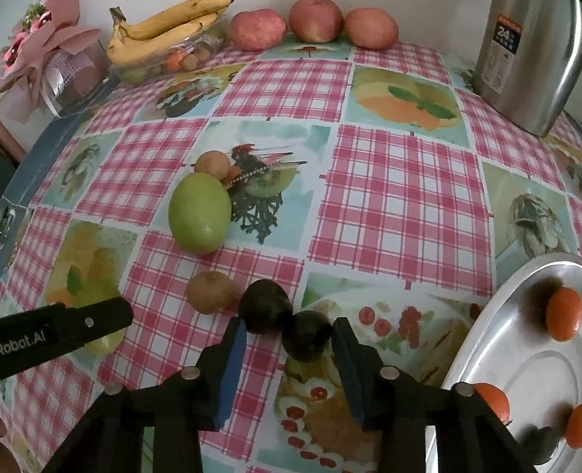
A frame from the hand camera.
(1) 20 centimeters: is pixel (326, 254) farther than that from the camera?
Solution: No.
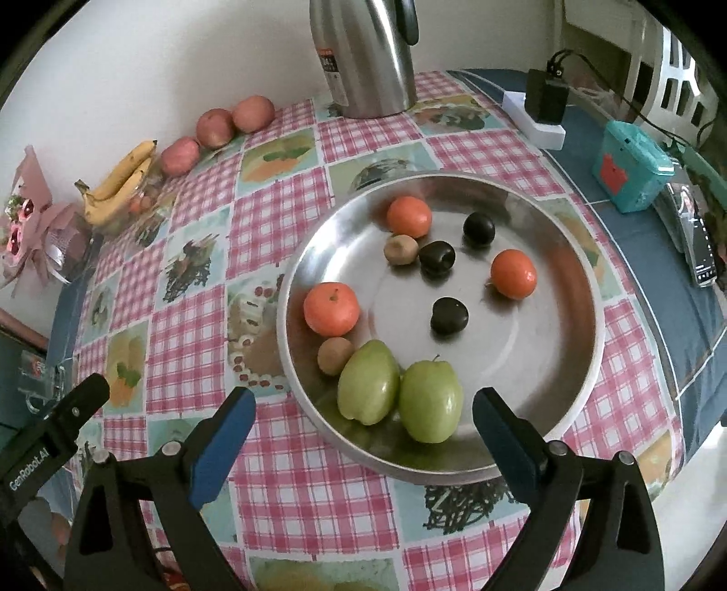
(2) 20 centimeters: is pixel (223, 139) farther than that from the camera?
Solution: Yes.
